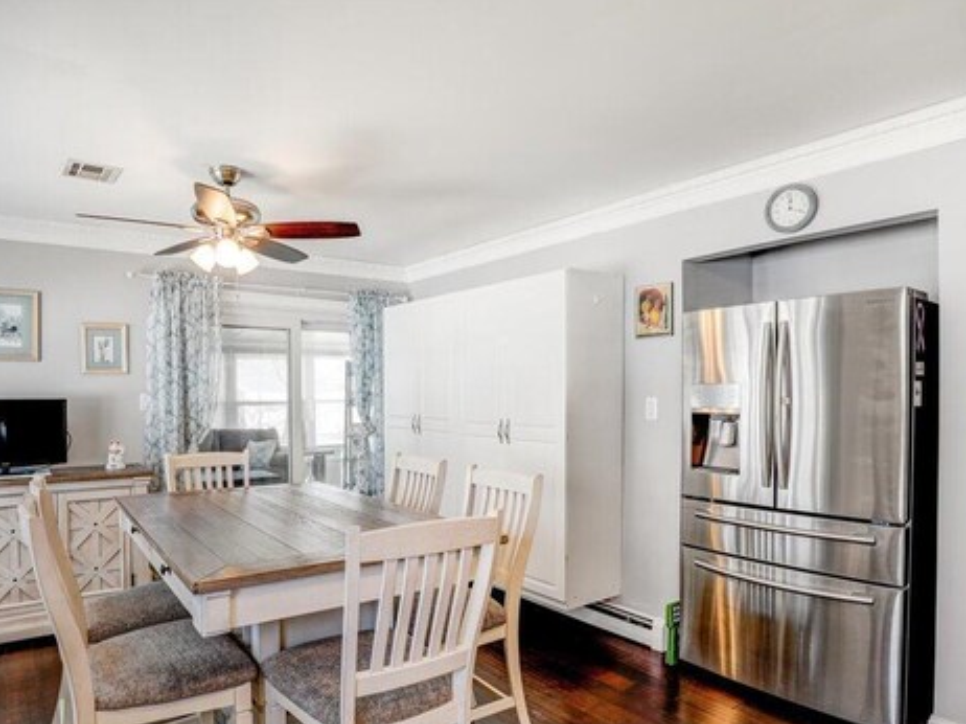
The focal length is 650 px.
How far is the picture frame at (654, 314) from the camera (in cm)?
355.5
